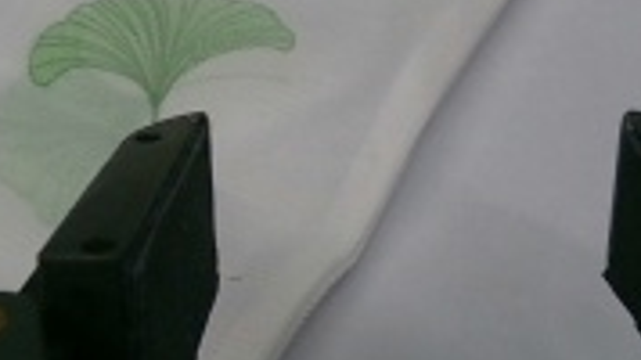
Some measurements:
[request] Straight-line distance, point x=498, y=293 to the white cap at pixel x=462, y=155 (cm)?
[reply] I can't tell, because I don't see any white cap.
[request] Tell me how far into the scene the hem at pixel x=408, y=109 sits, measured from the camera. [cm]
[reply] 18.1 cm
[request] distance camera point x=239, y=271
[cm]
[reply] 15.3 cm
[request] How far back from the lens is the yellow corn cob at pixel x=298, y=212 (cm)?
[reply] I'd need a view that shows the yellow corn cob, and this one doesn't.
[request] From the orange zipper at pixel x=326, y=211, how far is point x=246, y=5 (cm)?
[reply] This image doesn't seem to have an orange zipper in it.
